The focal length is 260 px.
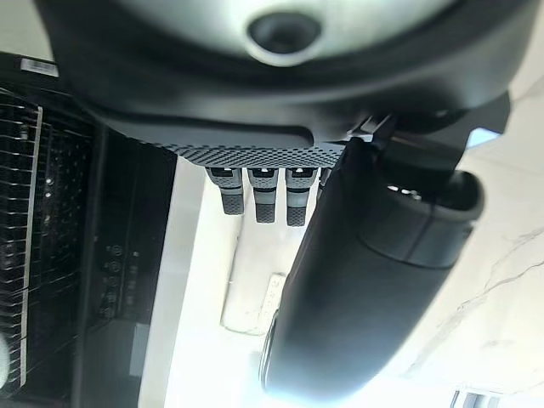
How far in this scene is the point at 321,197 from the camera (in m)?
0.061

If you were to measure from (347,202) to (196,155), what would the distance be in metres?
0.070

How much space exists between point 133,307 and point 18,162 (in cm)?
25.0

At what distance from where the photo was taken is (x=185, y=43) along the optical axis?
0.043 m

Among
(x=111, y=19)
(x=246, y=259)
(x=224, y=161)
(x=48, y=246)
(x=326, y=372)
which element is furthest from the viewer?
(x=246, y=259)

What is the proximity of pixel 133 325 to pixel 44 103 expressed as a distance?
1.076 feet

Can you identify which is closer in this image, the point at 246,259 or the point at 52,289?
the point at 52,289

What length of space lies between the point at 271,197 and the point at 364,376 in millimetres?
128

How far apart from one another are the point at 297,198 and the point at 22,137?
0.398 m

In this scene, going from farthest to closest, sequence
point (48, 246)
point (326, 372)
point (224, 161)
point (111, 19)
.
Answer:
point (48, 246) → point (224, 161) → point (326, 372) → point (111, 19)

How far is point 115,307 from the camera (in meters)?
0.382

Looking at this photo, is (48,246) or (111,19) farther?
(48,246)

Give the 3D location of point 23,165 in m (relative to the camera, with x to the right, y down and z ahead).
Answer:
(-0.352, -0.067, 0.343)

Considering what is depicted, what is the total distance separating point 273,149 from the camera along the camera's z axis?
0.079m

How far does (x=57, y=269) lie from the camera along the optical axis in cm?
37.1

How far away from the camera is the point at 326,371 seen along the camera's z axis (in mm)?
62

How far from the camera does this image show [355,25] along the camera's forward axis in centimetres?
4.1

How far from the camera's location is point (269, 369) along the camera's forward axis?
68 mm

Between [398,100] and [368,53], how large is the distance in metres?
0.011

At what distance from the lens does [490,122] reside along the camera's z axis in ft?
0.168

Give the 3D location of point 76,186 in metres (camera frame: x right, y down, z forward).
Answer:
(-0.289, -0.039, 0.357)

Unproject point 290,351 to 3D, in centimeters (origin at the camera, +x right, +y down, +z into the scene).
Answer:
(0.1, 3.3, 6.3)

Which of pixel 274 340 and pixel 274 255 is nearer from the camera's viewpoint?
pixel 274 340
